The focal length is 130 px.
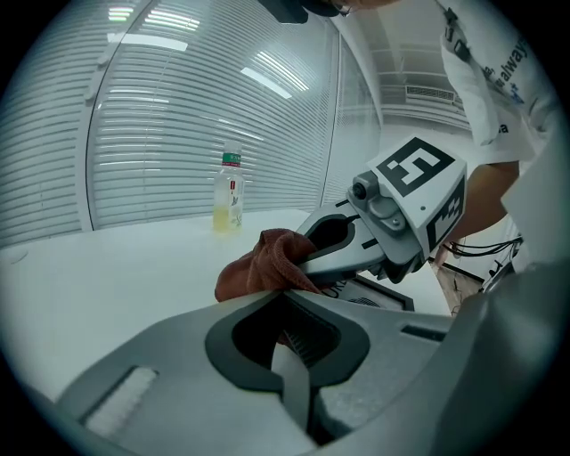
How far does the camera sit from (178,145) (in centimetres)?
27.5

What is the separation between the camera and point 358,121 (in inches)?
40.84

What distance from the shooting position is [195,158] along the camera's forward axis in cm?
32.0

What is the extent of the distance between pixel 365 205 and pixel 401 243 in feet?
0.174

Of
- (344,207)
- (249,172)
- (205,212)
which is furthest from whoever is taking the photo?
(249,172)

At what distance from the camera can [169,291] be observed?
12.1cm

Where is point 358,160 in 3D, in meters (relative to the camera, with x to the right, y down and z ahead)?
(0.813, -0.730, 1.290)

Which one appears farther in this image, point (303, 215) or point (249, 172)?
point (303, 215)

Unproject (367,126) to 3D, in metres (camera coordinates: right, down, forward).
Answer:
(1.016, -1.241, 1.271)

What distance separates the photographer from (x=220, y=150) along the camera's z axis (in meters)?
0.365

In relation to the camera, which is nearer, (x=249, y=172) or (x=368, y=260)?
(x=368, y=260)

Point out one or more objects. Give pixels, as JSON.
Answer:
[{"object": "window blinds", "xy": [177, 117]}]

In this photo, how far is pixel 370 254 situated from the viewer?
0.359ft

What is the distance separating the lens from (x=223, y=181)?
0.877ft

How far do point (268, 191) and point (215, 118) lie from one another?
12.99 inches

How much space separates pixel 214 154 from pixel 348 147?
3.612ft

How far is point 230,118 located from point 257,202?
12.68 inches

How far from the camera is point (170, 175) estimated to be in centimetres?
28.7
